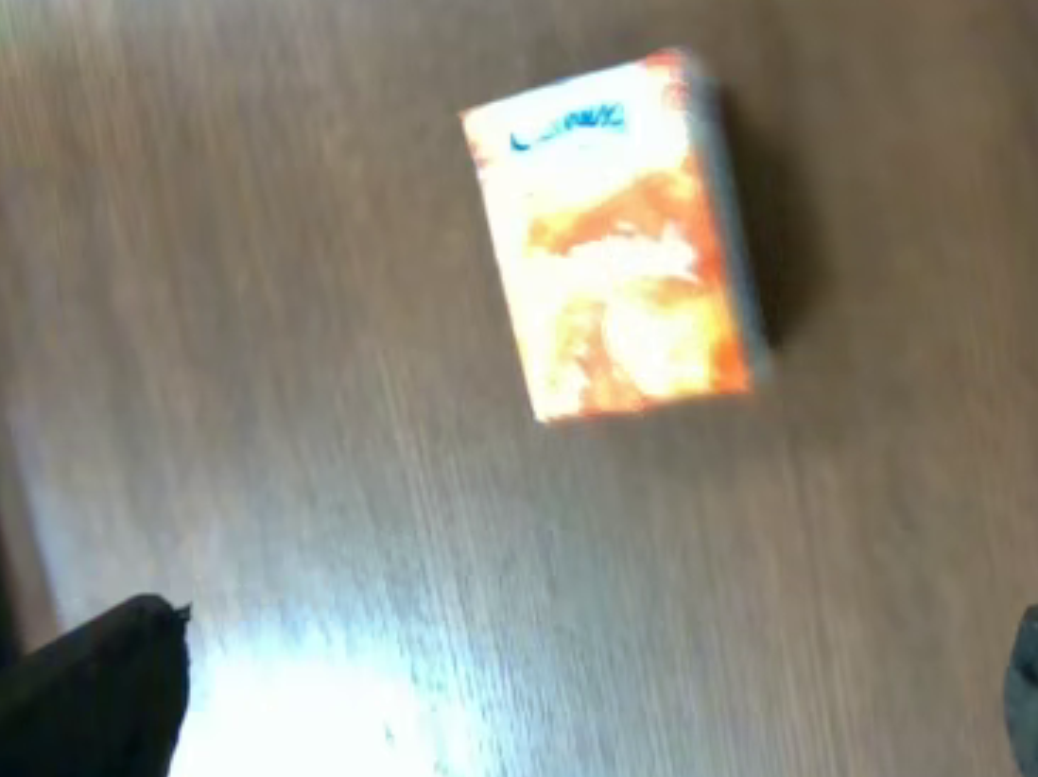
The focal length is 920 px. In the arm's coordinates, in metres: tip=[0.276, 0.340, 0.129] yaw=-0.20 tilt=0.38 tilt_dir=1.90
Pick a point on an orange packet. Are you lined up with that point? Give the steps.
Orange packet: at (596, 146)
Going straight down, the gripper lands at: (705, 398)
Gap right in the picture ~ -0.021 m
Gap up in the picture ~ 0.059 m
Picture right, in the arm's axes = (cos(yaw), sin(yaw)) = (cos(-0.20), sin(-0.20)) = (0.980, -0.199)
Picture up, in the arm's axes = (-sin(yaw), cos(yaw)) = (0.199, 0.980)
Move = gap right * picture right + gap up * picture up = -0.021 * (0.980, -0.199) + 0.059 * (0.199, 0.980) = (-0.009, 0.062) m
New position = tip + move = (0.276, 0.340) + (-0.009, 0.062) = (0.267, 0.402) m
Length of the move = sqrt((-0.009)**2 + 0.062**2) = 0.063 m
Lined up (within 0.02 m)? 0.063 >= 0.02, so no
